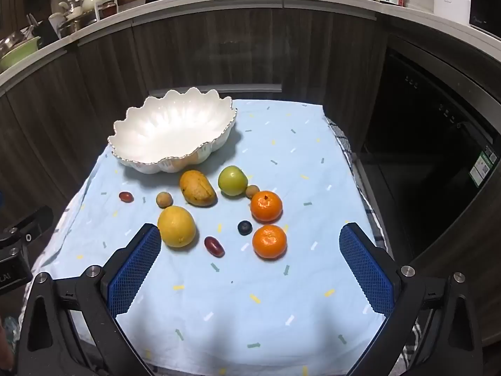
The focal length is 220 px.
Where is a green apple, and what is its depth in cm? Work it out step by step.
Pixel: (232, 182)
Endpoints: (221, 171), (243, 192)
Apparent span = sqrt((243 - 221)^2 + (192 - 171)^2) = 30 px
Actual span: about 4.8 cm
Depth = focal length * actual span / apparent span = 220 * 4.8 / 30 = 35.2 cm
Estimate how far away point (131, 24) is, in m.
0.636
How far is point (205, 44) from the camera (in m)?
0.709
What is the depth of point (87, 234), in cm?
28.5
